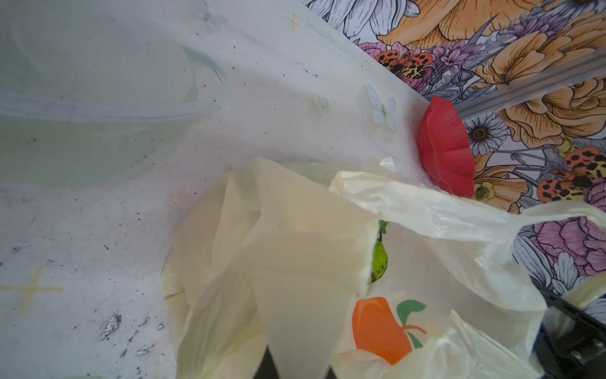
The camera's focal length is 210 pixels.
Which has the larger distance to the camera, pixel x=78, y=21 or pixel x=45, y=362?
Pixel x=78, y=21.
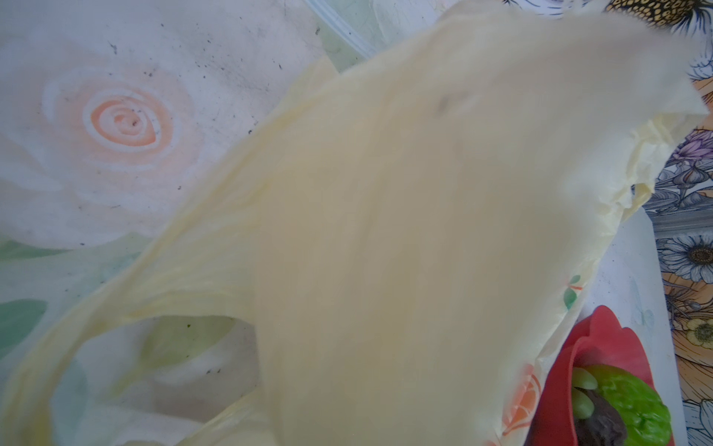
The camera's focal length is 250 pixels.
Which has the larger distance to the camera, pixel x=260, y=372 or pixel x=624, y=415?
Pixel x=624, y=415.
